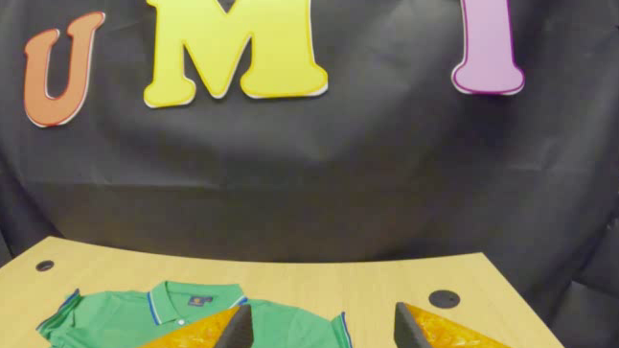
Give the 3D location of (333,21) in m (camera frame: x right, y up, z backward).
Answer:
(0.040, 0.302, -0.475)

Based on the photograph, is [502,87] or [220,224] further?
[220,224]

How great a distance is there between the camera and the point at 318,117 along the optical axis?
1.693ft

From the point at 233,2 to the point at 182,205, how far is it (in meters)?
0.458

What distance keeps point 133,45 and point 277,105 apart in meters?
0.347

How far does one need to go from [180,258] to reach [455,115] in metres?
0.643

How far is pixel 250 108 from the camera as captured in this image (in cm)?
52.2

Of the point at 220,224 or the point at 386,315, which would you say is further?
the point at 220,224

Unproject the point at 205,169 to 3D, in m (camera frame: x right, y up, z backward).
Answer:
(-0.194, 0.010, -0.551)

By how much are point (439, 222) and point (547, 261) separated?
355 millimetres

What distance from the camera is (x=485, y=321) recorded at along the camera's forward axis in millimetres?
371

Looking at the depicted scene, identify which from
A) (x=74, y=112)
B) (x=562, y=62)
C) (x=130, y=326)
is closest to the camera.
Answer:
(x=130, y=326)

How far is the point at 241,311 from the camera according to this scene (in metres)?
0.137

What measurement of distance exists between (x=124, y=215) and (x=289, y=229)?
1.235ft

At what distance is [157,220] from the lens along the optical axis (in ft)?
1.937

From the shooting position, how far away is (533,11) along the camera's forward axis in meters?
0.414

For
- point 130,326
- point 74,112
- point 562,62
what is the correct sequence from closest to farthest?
point 130,326, point 562,62, point 74,112

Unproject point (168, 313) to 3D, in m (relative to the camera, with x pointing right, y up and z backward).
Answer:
(-0.236, -0.260, -0.420)

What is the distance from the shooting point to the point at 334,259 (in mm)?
605

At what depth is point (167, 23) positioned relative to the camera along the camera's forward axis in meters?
0.488

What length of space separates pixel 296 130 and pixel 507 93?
1.321 ft

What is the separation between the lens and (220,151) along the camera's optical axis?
54.1 cm

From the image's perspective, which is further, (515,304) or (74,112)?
(74,112)
